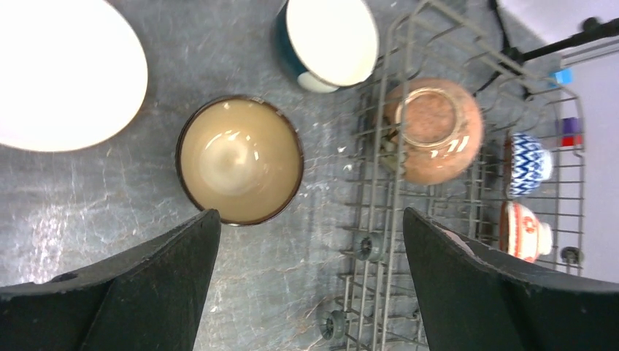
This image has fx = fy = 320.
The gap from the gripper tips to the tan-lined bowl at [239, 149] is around 188 millimetres.
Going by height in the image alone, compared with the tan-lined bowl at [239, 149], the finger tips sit lower.
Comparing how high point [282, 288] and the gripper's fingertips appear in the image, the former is lower.
